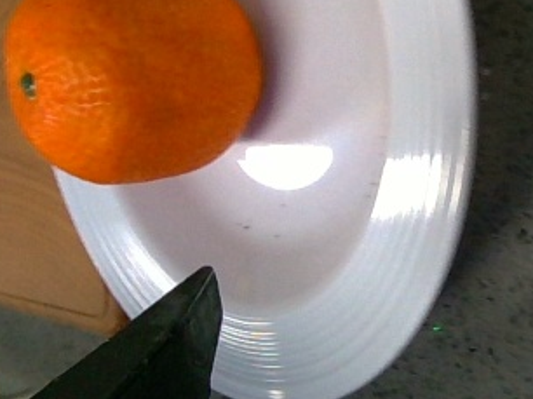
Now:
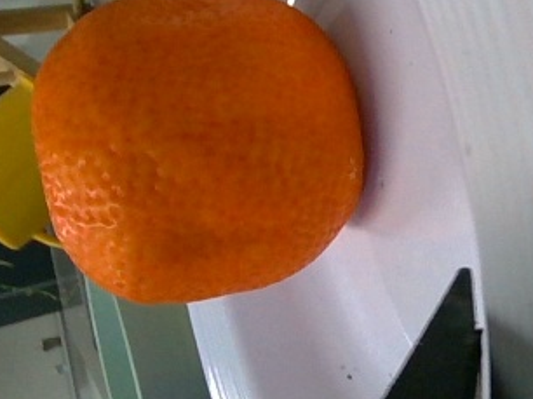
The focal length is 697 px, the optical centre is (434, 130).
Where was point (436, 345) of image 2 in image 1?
on the gripper
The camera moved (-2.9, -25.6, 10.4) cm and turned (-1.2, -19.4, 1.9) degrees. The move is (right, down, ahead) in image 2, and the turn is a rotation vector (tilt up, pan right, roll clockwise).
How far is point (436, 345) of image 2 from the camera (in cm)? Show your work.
In image 1: it moves with the camera, so can't triangulate
Depth ≈ 8.2 cm
